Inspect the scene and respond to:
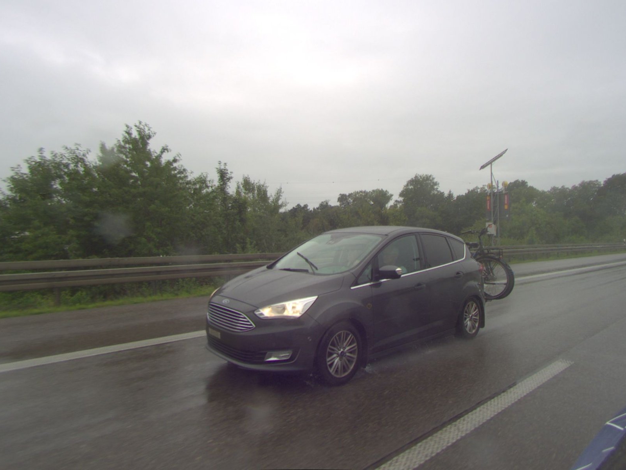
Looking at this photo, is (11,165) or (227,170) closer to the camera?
(11,165)

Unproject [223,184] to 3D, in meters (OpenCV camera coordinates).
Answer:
(-4.72, -2.56, 20.34)

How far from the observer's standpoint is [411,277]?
4.62 metres

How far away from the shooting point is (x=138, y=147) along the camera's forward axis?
46.7 ft

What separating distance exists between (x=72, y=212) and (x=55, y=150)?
9.00 feet

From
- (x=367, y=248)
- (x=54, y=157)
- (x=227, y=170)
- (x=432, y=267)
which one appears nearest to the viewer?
(x=432, y=267)

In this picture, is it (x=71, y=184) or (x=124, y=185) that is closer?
(x=71, y=184)

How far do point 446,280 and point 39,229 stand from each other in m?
12.3

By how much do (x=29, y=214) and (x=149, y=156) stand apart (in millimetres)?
4471

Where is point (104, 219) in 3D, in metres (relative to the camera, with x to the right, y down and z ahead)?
(-7.22, -0.51, 13.37)

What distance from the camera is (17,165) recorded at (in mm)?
14578

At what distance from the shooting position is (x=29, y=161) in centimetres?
1535

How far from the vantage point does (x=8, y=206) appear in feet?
48.3

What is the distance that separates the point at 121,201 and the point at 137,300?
267 inches

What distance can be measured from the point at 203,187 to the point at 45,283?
32.5ft

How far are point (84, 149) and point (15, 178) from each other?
309 cm

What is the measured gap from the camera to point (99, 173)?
1624 centimetres

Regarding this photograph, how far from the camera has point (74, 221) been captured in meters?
13.5

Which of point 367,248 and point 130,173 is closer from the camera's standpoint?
point 367,248

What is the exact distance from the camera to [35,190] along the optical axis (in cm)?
1370

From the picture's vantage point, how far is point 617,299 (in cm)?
878

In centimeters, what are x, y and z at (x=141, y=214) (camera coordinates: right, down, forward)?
(-617, -69, 1390)

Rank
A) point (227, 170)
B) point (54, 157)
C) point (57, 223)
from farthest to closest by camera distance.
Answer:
point (227, 170) → point (54, 157) → point (57, 223)
